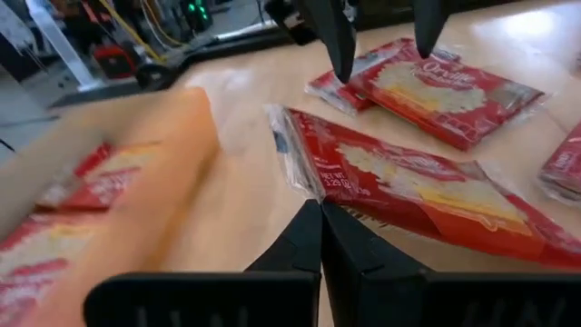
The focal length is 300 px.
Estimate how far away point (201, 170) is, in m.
0.288
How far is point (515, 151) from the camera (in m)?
0.227
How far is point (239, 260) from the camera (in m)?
0.211
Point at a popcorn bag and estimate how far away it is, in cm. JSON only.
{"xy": [455, 99], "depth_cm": 27.1}
